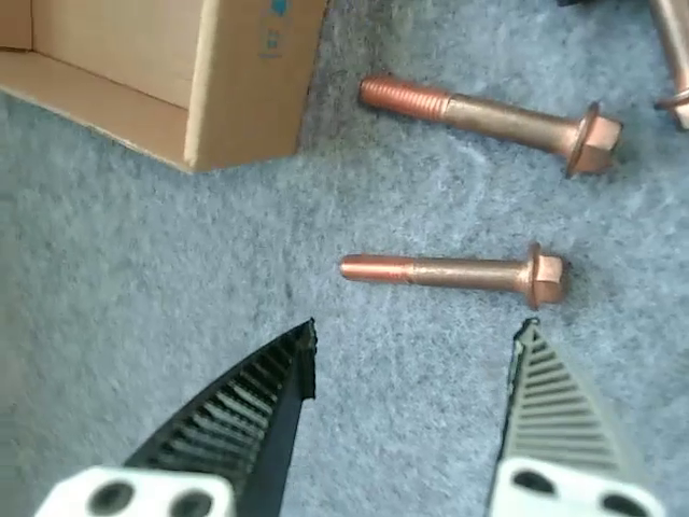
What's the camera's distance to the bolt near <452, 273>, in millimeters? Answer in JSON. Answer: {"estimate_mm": 162}
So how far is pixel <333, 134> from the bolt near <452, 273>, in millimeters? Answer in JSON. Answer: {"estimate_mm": 64}
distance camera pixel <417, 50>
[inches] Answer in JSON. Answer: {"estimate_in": 6.0}
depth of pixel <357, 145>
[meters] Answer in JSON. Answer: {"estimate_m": 0.170}
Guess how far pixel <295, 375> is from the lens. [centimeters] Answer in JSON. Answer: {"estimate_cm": 11.0}
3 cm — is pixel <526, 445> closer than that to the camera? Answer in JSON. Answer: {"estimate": false}
